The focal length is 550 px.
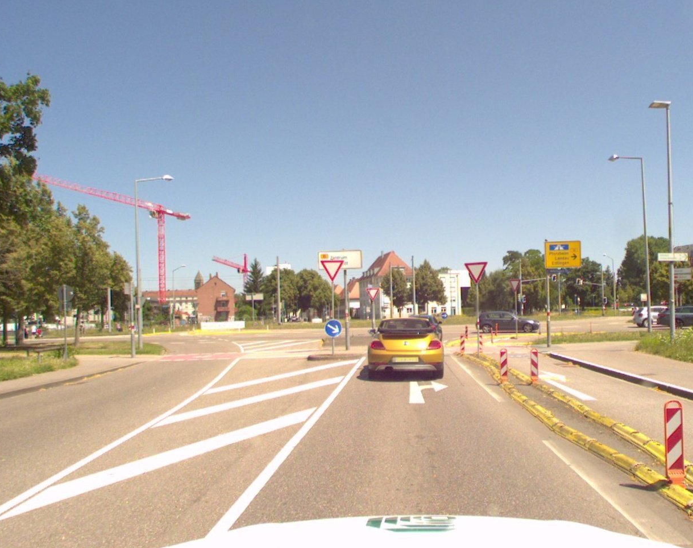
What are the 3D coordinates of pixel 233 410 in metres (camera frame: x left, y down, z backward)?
(1.81, 2.25, -9.32)

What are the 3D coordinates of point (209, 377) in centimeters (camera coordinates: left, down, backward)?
(362, 280, -1531)

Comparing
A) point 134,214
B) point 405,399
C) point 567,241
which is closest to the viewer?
point 405,399

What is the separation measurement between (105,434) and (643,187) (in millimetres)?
29304

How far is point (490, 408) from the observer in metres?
8.54

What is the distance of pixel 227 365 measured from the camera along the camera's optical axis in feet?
63.8

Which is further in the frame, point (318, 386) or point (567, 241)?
point (567, 241)

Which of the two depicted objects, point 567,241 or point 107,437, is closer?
point 107,437

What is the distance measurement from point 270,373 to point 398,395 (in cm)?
598

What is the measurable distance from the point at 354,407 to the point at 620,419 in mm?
4102

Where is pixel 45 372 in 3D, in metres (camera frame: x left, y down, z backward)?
(9.59, 3.19, -18.82)

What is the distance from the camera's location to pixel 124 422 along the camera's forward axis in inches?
348

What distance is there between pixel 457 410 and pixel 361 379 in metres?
4.58

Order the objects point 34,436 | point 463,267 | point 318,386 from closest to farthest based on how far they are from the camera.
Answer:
point 34,436 → point 318,386 → point 463,267

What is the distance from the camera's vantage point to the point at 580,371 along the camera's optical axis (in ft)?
43.6

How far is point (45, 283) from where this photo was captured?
116 ft

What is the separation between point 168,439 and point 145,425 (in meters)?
1.37

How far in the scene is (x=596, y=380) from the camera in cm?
1163

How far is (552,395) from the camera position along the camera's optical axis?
9.56 m

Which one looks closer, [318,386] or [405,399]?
[405,399]

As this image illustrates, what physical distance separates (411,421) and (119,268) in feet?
107

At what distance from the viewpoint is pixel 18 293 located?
131ft

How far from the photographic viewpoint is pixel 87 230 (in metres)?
35.4
